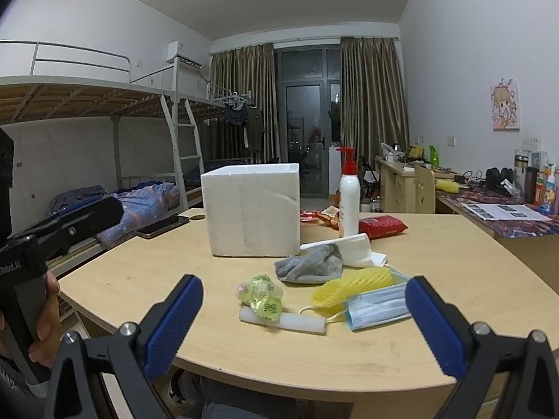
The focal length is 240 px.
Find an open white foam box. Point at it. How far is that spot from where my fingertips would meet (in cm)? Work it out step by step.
Where the fingertips would meet: at (305, 274), depth ≈ 12.9 cm
Open white foam box: at (251, 210), depth ≈ 42.1 cm
Forward = object depth − fingertip depth = 42.1 − 12.9 = 29.2 cm
Right of the fingertips ≈ -9.3 cm
Down from the fingertips ≈ -3.1 cm
Total distance = √(forward² + right² + down²) = √(29.2² + (-9.3)² + (-3.1)²) = 30.8 cm
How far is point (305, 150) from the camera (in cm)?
399.1
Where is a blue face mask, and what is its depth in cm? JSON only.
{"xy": [376, 311], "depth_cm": 25.7}
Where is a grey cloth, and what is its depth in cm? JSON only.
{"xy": [311, 264], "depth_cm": 35.7}
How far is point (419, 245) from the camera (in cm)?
47.3
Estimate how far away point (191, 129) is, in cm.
347.8
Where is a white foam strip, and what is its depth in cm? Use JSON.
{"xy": [299, 323], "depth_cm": 25.9}
